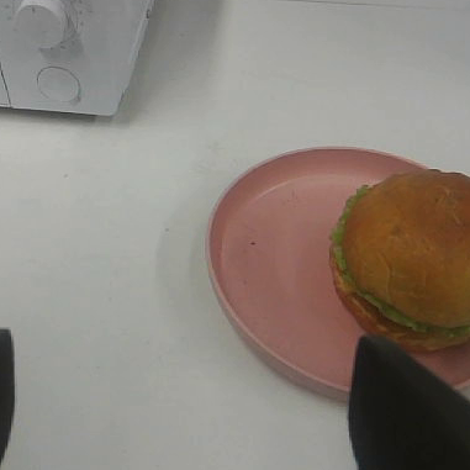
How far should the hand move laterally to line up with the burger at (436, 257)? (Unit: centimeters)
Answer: right by 13.9 cm
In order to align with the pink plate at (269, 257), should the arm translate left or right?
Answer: right
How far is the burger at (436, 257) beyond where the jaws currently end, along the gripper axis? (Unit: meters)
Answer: 0.203 m
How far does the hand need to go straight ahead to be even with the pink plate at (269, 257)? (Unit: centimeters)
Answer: 29.6 cm
